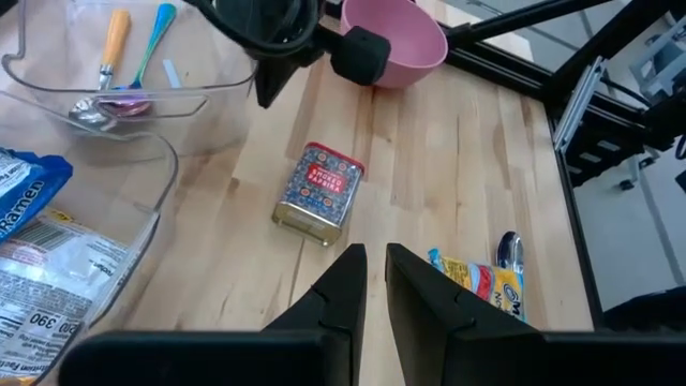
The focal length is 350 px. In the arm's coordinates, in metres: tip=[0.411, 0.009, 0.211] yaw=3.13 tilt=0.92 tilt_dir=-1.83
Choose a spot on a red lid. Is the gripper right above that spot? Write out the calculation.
Red lid: at (329, 150)
Going straight down, the gripper lands at: (277, 344)
Offset right in the image ≈ 0.027 m
Offset up in the image ≈ 0.176 m
Image right, in the arm's axes = (cos(yaw), sin(yaw)) = (cos(3.13), sin(3.13)) = (-1.000, 0.012)
Image up, in the arm's axes = (-sin(yaw), cos(yaw)) = (-0.012, -1.000)
Move = offset right × image right + offset up × image up = 0.027 × (-1.000, 0.012) + 0.176 × (-0.012, -1.000) = (-0.029, -0.176) m
Goal = tip + move = (0.411, 0.009) + (-0.029, -0.176) = (0.382, -0.167) m
Distance to move = √((-0.029)² + (-0.176)²) = 0.178 m
Lined up (within 0.02 m)? 0.178 ≥ 0.02, so no
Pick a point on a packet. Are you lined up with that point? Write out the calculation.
Packet: at (496, 283)
Going straight down, the gripper lands at: (277, 344)
Offset right in the image ≈ 0.210 m
Offset up in the image ≈ 0.061 m
Image right, in the arm's axes = (cos(yaw), sin(yaw)) = (cos(3.13), sin(3.13)) = (-1.000, 0.012)
Image up, in the arm's axes = (-sin(yaw), cos(yaw)) = (-0.012, -1.000)
Move = offset right × image right + offset up × image up = 0.210 × (-1.000, 0.012) + 0.061 × (-0.012, -1.000) = (-0.211, -0.058) m
Goal = tip + move = (0.411, 0.009) + (-0.211, -0.058) = (0.200, -0.049) m
Distance to move = √((-0.211)² + (-0.058)²) = 0.219 m
Lined up (within 0.02 m)? 0.219 ≥ 0.02, so no
